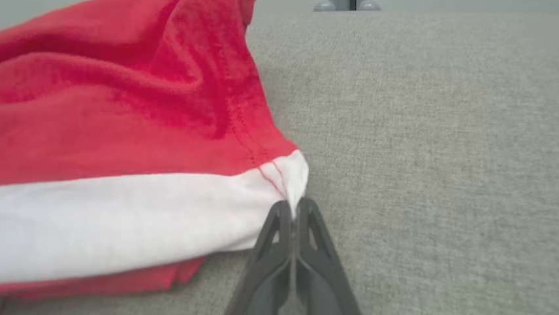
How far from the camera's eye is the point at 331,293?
0.216 ft

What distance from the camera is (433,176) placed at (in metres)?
0.122

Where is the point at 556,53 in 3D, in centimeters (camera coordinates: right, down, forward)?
(15.0, -5.7, 17.1)

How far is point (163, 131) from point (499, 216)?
0.133m

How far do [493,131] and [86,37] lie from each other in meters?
0.182

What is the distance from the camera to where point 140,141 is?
0.440ft

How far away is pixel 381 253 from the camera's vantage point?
0.104 metres

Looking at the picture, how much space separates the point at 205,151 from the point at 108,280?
0.057 m

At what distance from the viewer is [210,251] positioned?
0.340 ft

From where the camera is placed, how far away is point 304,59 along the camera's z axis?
19.7 centimetres

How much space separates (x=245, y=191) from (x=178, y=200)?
0.92 inches

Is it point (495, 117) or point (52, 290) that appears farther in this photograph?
point (495, 117)

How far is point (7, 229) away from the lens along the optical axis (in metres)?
0.102

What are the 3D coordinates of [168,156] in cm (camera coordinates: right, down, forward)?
(-4.4, 0.0, 12.8)

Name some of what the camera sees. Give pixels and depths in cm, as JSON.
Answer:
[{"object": "garment", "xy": [65, 146], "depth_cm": 12.8}]

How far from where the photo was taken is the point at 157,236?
0.102 meters

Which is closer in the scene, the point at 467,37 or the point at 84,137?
the point at 84,137

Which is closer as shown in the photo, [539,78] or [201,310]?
[201,310]
